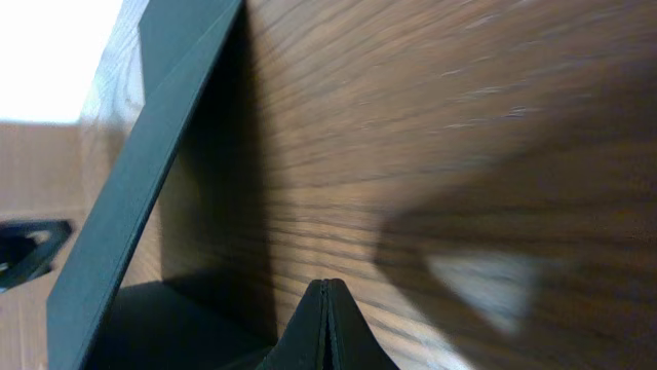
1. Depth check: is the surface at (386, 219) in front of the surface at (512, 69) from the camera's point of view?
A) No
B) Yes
A
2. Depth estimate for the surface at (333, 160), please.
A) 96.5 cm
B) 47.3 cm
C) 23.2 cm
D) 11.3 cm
D
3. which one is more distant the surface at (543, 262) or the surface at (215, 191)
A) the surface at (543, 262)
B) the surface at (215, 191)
B
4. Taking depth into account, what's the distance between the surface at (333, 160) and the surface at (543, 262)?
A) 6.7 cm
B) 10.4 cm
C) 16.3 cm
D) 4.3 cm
A
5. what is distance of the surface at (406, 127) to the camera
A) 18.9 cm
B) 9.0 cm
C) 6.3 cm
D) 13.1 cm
B
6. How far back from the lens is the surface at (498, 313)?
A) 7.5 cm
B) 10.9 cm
A
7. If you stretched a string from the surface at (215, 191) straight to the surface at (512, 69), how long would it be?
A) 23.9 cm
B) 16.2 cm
B
